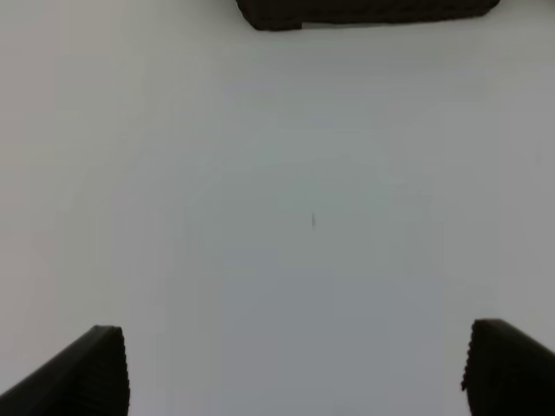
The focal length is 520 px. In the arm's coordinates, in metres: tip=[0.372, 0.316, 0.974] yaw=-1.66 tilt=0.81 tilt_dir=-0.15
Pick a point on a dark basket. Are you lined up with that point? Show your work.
Dark basket: pixel (266, 15)
Where the gripper would land, going straight down: (263, 405)
Error right in the picture ≈ 0.000 m
Error up in the picture ≈ 0.305 m
Picture right, in the arm's axes = (cos(yaw), sin(yaw)) = (cos(-1.66), sin(-1.66)) = (-0.089, -0.996)
Picture up, in the arm's axes = (-sin(yaw), cos(yaw)) = (0.996, -0.089)
Move = error right × picture right + error up × picture up = 0.000 × (-0.089, -0.996) + 0.305 × (0.996, -0.089) = (0.304, -0.027) m
New position = tip + move = (0.372, 0.316) + (0.304, -0.027) = (0.676, 0.289) m
Length of the move = √(0.304² + (-0.027)²) = 0.305 m
Lined up (within 0.02 m)? 0.305 ≥ 0.02, so no
